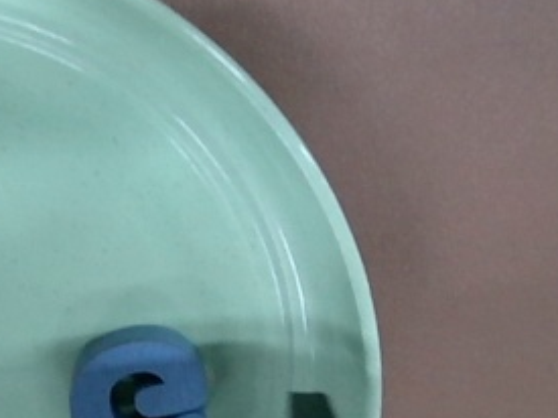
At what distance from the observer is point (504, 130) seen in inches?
7.05

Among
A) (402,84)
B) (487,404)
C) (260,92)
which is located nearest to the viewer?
(260,92)

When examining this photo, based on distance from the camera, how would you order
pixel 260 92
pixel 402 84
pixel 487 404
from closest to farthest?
pixel 260 92, pixel 402 84, pixel 487 404

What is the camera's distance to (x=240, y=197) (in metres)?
0.166

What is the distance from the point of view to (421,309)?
7.46 inches

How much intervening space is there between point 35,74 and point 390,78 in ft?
0.247

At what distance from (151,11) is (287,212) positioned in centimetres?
5.1

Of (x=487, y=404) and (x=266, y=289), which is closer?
(x=266, y=289)

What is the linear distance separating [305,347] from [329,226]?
35mm

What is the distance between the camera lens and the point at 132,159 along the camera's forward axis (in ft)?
0.535

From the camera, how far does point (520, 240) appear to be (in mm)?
188

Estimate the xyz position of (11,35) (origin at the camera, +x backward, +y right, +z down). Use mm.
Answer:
(-149, -53, -34)

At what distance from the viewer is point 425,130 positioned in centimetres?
17.6

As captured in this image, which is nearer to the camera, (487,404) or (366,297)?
(366,297)

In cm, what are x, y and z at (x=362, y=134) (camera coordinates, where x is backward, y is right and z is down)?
(-17.4, 1.8, -1.6)

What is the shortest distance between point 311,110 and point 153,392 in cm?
7.1

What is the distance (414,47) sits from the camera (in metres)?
0.170

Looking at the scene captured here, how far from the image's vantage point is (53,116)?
158 mm

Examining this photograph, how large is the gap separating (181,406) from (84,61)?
0.078 metres

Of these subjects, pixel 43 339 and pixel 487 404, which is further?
pixel 487 404

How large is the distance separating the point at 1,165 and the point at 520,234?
11.7 centimetres

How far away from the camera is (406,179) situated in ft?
0.587

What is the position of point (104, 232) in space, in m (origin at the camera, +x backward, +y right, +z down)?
(-0.168, -0.038, 0.005)
